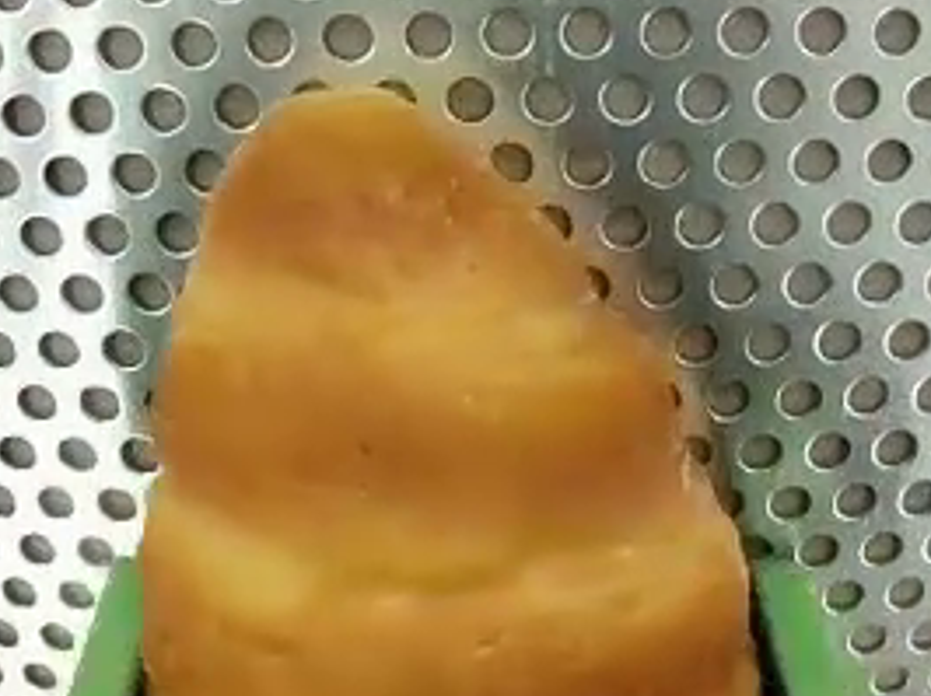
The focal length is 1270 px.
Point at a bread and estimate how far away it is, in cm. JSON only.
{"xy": [446, 655], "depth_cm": 9.7}
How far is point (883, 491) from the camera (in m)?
0.144
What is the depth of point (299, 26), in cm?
13.0
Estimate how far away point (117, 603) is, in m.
0.125
